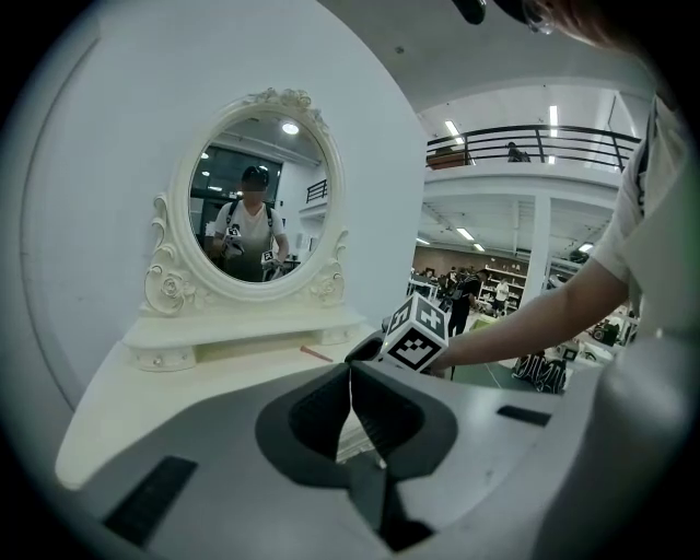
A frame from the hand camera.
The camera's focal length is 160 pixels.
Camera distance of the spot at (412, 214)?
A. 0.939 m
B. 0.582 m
A
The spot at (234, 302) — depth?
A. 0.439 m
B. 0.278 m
A
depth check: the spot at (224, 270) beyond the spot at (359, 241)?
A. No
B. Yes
A
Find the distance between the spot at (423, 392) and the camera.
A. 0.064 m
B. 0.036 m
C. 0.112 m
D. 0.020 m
A
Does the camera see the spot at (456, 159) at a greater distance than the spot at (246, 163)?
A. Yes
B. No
A
